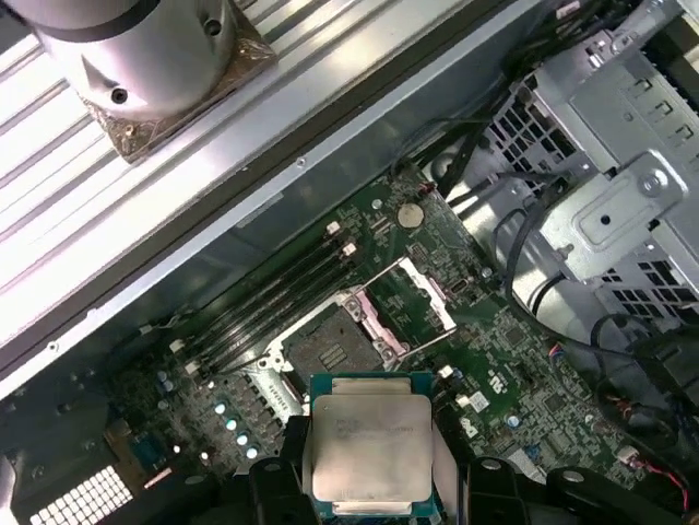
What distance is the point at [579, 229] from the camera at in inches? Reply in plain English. From the viewpoint of this photo, the point at [579, 229] is 10.1 inches away.
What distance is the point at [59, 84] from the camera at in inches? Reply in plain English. From the viewpoint of this photo, the point at [59, 84] is 15.0 inches away.
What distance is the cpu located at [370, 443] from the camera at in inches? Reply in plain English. From the viewpoint of this photo, the cpu located at [370, 443] is 6.1 inches away.
